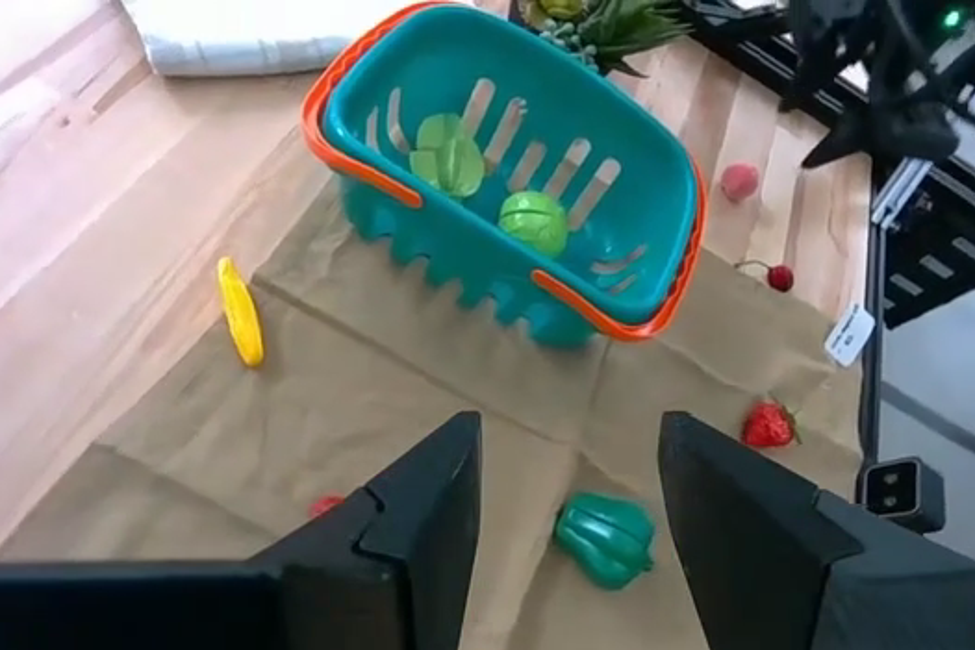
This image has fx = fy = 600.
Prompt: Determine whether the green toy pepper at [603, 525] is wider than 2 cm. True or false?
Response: true

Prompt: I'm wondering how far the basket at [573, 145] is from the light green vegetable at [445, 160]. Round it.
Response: 10 cm

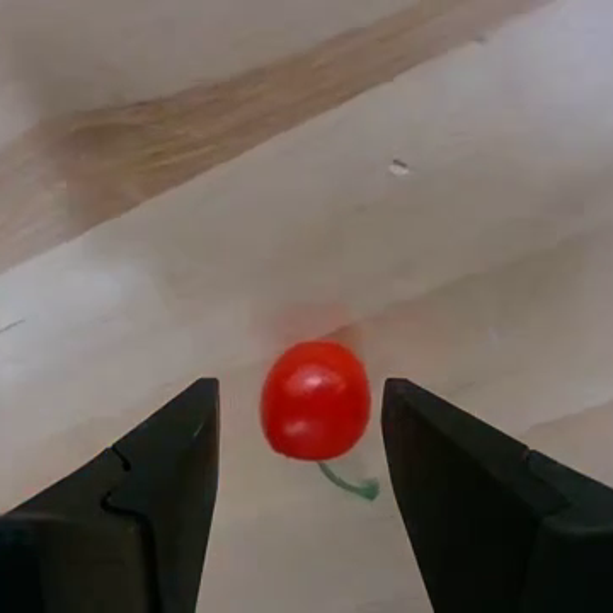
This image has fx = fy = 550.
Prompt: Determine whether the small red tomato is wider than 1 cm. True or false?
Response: true

